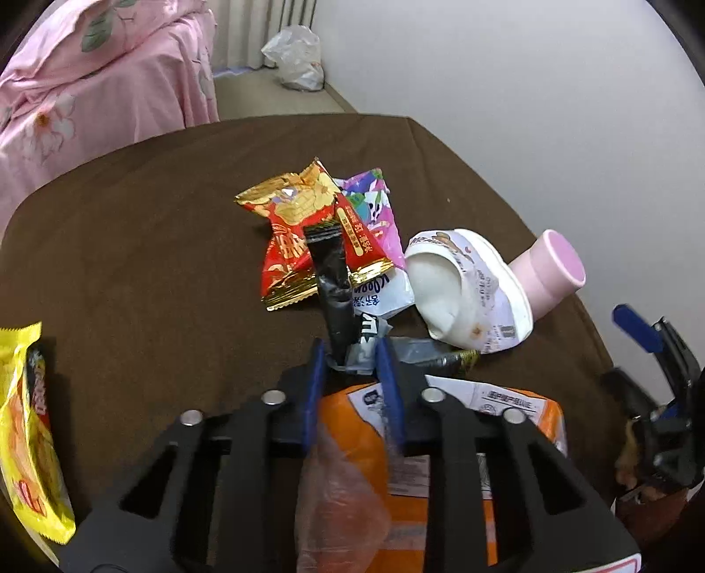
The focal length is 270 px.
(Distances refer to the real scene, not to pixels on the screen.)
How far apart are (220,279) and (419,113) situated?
98.7cm

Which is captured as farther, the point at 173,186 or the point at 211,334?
the point at 173,186

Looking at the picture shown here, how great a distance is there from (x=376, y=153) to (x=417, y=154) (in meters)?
0.063

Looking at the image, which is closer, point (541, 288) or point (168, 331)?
point (168, 331)

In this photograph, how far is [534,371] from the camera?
16.7 centimetres

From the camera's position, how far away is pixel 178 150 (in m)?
0.182

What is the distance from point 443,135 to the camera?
78.3cm

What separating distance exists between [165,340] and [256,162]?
0.153 m

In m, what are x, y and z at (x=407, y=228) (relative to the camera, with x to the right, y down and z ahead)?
(0.045, -0.042, 0.205)

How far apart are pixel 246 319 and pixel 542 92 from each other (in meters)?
0.773

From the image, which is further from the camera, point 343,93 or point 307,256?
point 343,93

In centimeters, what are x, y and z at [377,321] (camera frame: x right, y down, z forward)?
(1.4, 1.9, 13.0)

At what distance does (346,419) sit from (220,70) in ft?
7.216

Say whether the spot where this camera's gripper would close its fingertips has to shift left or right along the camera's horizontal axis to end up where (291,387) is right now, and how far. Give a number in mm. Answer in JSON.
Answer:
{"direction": "left", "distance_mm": 19}

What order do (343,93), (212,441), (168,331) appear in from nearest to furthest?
(212,441) → (168,331) → (343,93)

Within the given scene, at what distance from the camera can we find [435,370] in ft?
0.397

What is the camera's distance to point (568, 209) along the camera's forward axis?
486 millimetres

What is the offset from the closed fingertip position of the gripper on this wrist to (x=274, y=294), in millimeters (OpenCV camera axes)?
(-38, -28, 3)

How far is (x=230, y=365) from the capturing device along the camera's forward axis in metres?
0.117

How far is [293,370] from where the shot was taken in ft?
0.311

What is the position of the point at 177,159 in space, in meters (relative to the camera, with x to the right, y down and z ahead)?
(-0.143, -0.102, 0.176)

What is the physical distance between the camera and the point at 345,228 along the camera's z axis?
0.466 feet

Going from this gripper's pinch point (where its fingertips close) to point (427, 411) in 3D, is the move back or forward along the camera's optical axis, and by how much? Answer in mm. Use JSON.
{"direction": "back", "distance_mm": 59}

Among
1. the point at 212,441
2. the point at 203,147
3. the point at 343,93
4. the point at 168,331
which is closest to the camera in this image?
the point at 212,441

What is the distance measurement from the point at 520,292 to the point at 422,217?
0.334 feet

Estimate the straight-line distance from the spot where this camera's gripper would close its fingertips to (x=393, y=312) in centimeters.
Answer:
3.2

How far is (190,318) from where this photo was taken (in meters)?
0.122
